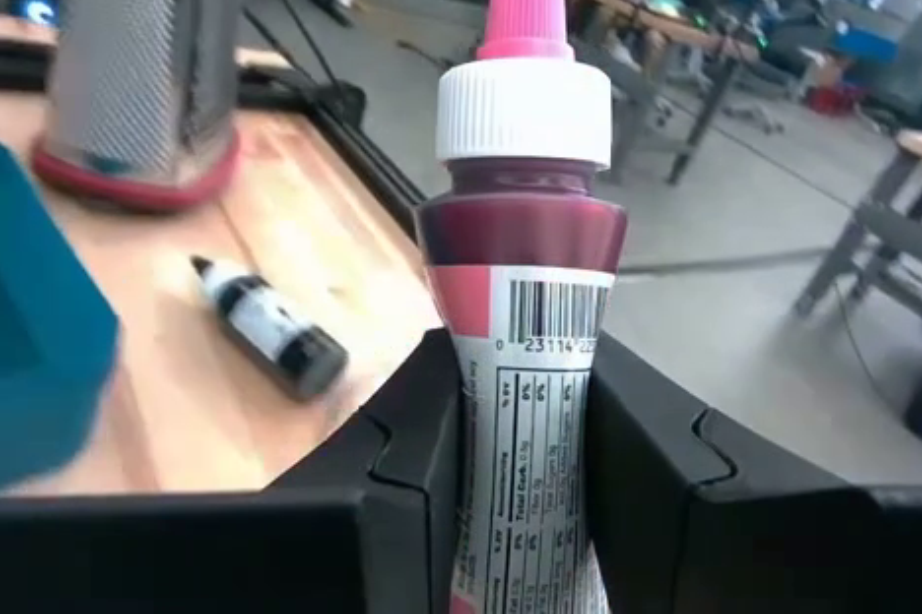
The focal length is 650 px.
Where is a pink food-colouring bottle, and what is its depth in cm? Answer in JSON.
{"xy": [519, 233], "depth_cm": 8.4}
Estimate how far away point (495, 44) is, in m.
0.09
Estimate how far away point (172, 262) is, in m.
0.41
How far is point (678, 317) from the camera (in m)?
2.33
